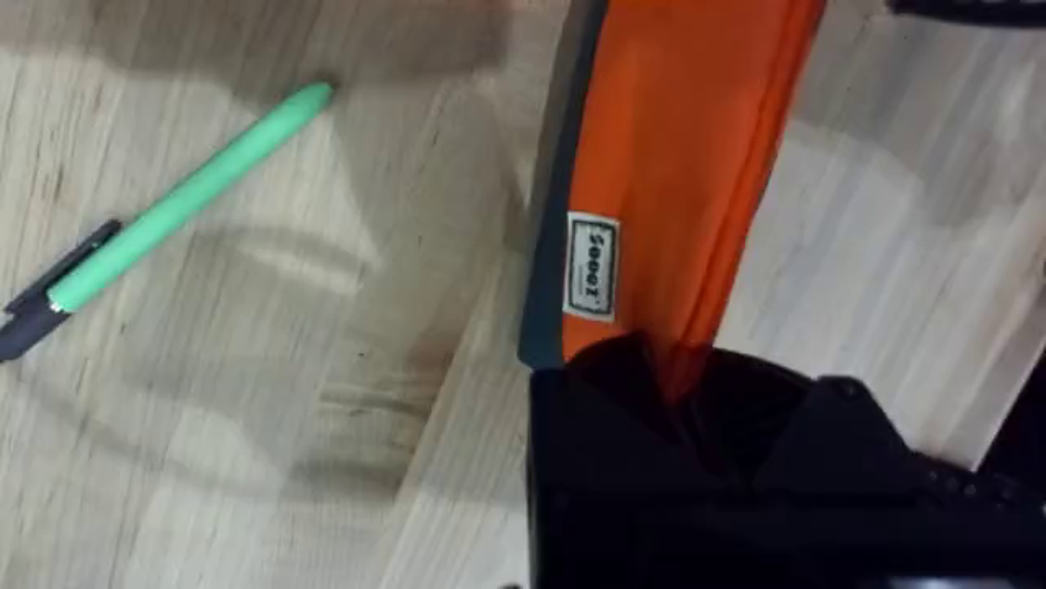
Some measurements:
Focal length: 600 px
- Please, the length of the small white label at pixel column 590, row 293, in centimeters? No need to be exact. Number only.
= 3
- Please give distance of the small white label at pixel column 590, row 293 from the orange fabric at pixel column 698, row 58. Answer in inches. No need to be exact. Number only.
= 3
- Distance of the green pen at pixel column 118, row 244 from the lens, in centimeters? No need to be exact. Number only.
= 20
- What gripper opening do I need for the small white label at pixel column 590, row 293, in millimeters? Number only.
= 17
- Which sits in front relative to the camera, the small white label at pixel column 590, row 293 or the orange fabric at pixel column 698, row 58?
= orange fabric
